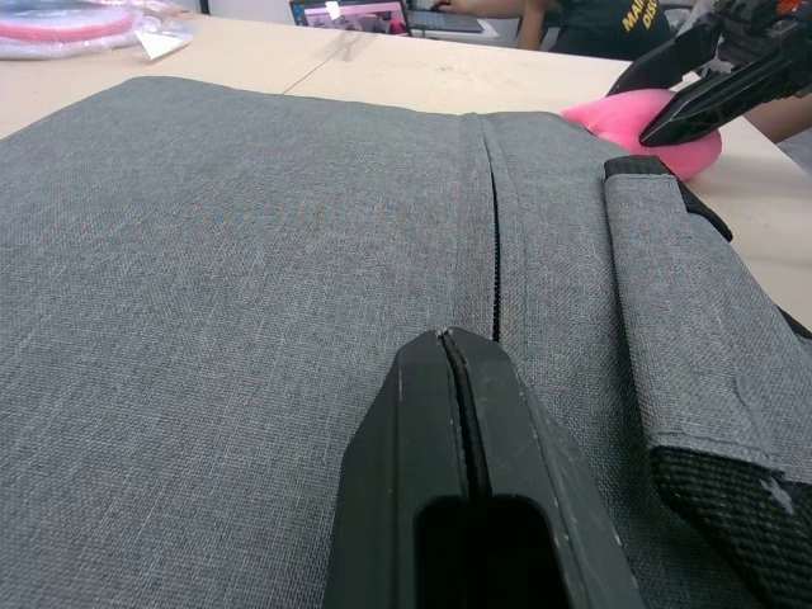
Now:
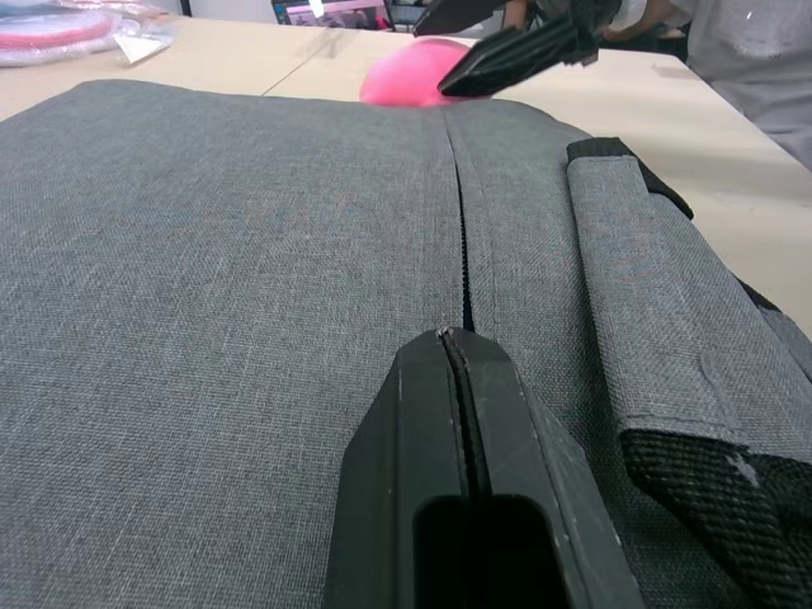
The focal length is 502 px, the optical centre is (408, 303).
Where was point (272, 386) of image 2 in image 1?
[301, 379]
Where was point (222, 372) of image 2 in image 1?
[254, 362]
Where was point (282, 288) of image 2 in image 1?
[315, 284]
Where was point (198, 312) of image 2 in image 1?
[229, 304]
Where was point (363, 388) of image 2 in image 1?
hidden
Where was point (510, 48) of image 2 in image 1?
moved
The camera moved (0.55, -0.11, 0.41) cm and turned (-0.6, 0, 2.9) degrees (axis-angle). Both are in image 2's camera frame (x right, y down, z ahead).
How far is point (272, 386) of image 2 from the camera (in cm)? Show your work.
Same point in image 1: (301, 379)
Lens distortion: small
With the camera's turn undone = (301, 379) rotated by (0.6, 0, -2.9) degrees = (305, 379)
Disparity in x = 305 − 272 = 33 px
Pixels from centre = 305 − 408 = -103 px
Depth = (focal length × move right − pixels from centre × move ahead) ÷ disparity = (502 × 0.55 − (-103) × 0.41) ÷ 33 = (276.1 − (-42.23)) ÷ 33 = 318.33 ÷ 33 = 9.6 cm
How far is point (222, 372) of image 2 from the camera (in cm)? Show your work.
Same point in image 1: (254, 362)
Lens distortion: small
With the camera's turn undone = (254, 362) rotated by (0.6, 0, -2.9) degrees = (257, 364)
Disparity in x = 257 − 222 = 35 px
Pixels from centre = 257 − 408 = -151 px
Depth = (focal length × move right − pixels from centre × move ahead) ÷ disparity = (502 × 0.55 − (-151) × 0.41) ÷ 35 = (276.1 − (-61.91)) ÷ 35 = 338.01 ÷ 35 = 9.7 cm
